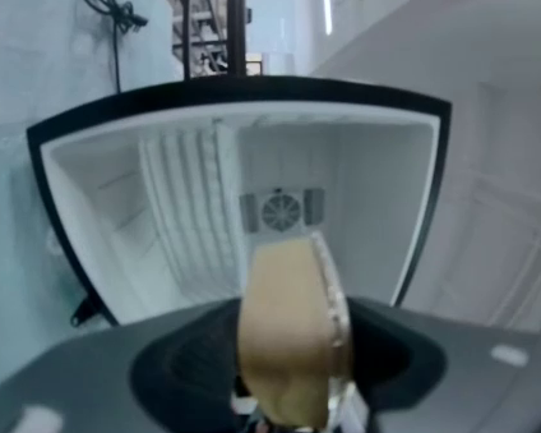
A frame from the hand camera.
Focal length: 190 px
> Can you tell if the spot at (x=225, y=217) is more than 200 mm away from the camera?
Yes
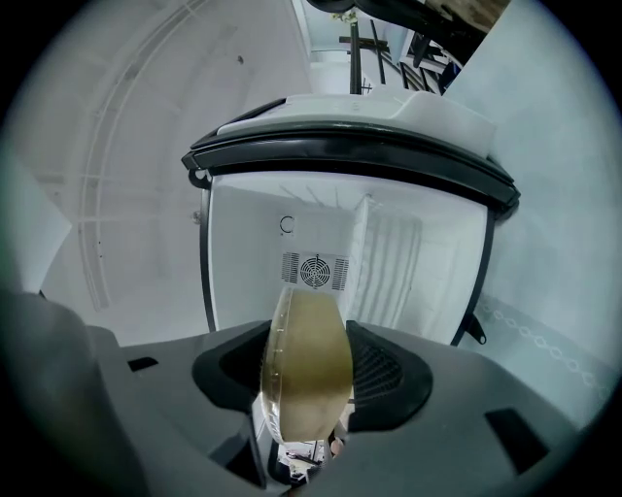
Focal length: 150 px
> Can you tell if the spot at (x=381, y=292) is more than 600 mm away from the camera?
No
